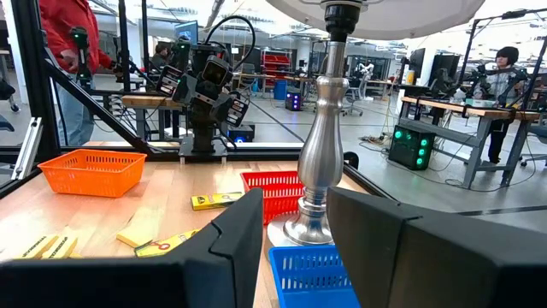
**Tell me the distance from the viewpoint to the spot at (403, 120).**
The spot at (403, 120) lies at roughly 335 centimeters from the camera.

**Now find how far the spot at (351, 171) is from the spot at (273, 121).**
Straight-line distance, the spot at (273, 121) to the spot at (351, 171): 327 centimeters.

**Determine the additional camera distance of the spot at (273, 121) over the spot at (507, 168).**
Along the optical axis, the spot at (273, 121) is offset behind the spot at (507, 168) by 96 centimeters.

**I'm checking: the spot at (470, 141) further than 200 centimeters from the camera?**
yes

